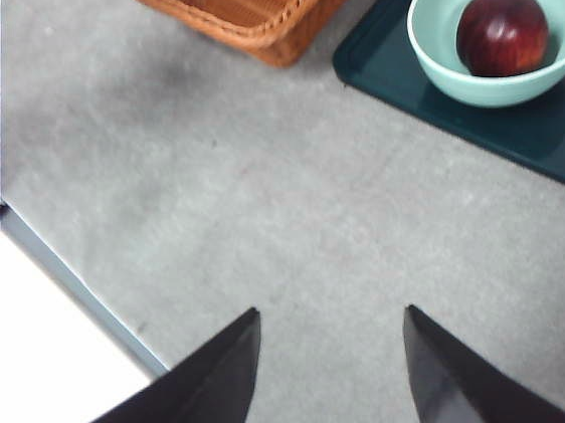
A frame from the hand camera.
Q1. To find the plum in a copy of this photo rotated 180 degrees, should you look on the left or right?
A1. left

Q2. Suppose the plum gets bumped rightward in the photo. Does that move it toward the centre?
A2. no

